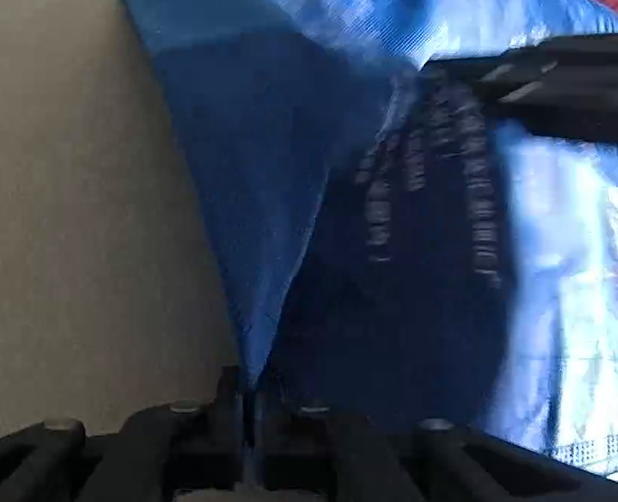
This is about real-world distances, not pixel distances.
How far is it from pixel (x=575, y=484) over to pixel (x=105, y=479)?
Approx. 7.0cm
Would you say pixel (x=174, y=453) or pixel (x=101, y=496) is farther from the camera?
Pixel (x=174, y=453)
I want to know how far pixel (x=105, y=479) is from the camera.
Approx. 7.5cm
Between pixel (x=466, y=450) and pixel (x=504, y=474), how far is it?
Approx. 0.8cm
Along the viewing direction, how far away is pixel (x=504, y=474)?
Approx. 8.4cm
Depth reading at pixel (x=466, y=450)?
Approx. 8.9cm
